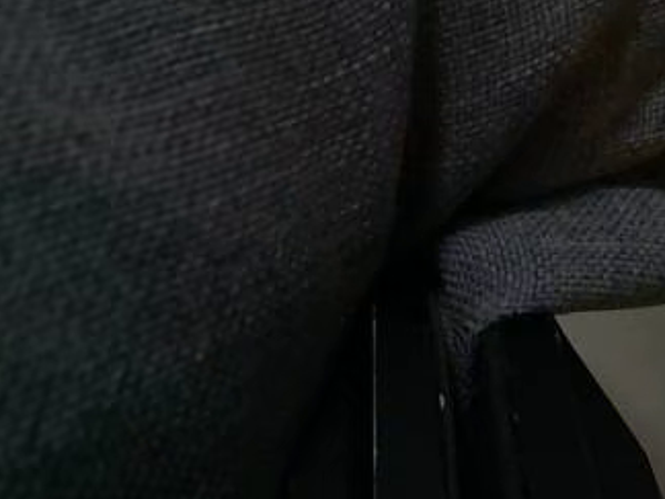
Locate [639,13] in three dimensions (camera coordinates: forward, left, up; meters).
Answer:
(0.082, -0.031, 0.024)

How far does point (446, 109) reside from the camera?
78mm

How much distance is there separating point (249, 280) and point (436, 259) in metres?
0.030

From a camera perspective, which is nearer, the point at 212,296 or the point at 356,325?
the point at 212,296

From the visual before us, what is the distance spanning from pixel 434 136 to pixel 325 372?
0.024 meters

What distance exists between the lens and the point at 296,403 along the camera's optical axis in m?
0.072

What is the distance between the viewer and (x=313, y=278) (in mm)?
68

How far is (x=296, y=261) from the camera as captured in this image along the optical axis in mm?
65

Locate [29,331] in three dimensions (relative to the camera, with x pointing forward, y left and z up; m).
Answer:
(0.056, 0.019, -0.005)

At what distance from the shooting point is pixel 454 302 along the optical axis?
0.275ft

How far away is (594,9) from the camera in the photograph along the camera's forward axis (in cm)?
7.7

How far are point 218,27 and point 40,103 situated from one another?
0.013m

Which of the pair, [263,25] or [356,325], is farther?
[356,325]

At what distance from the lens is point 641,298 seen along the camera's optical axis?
9.1 cm

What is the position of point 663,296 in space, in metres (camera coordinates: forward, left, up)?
(0.093, -0.037, -0.005)

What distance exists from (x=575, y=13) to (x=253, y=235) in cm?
3.9

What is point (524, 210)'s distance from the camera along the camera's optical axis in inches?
3.58

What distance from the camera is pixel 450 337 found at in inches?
3.25

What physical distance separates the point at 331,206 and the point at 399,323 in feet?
0.057
